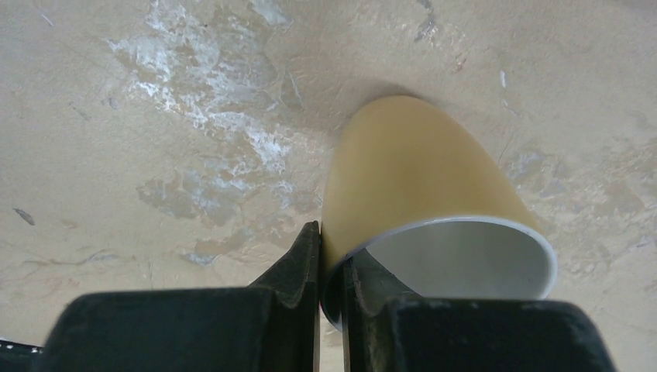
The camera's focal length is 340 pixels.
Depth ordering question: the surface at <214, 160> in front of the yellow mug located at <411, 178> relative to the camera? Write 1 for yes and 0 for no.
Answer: 0
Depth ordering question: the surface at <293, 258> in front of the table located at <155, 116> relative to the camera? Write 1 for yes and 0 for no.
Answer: 1
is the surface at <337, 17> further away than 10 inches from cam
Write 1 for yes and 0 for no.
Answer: 0
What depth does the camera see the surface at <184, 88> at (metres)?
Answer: 0.180
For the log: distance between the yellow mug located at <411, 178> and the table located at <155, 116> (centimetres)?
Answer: 15.3
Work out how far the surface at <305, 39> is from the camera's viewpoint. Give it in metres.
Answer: 0.170
